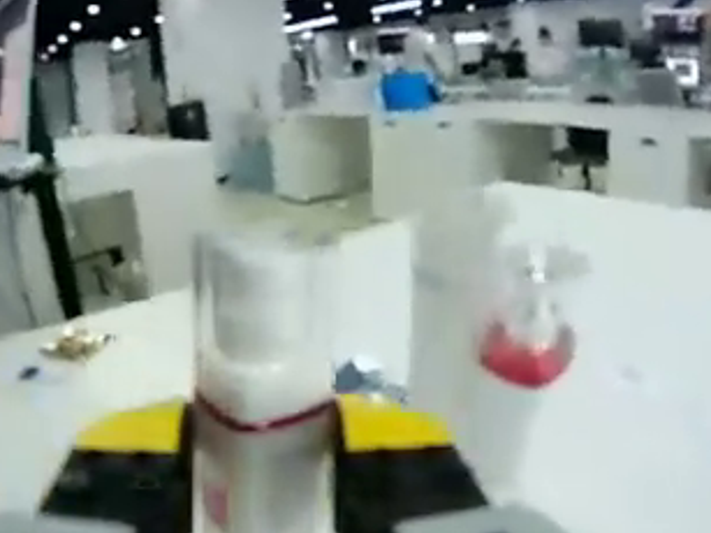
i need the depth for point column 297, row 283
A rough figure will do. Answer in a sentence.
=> The distance between the lens and point column 297, row 283 is 0.09 metres.
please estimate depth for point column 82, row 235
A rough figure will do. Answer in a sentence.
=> In camera coordinates, point column 82, row 235 has a depth of 1.79 metres.
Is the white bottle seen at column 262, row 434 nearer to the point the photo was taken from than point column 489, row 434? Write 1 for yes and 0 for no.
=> 1
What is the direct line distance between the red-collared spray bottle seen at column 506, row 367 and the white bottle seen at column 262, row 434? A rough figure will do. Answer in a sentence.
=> Taking depth into account, the red-collared spray bottle seen at column 506, row 367 and the white bottle seen at column 262, row 434 are 0.12 metres apart.
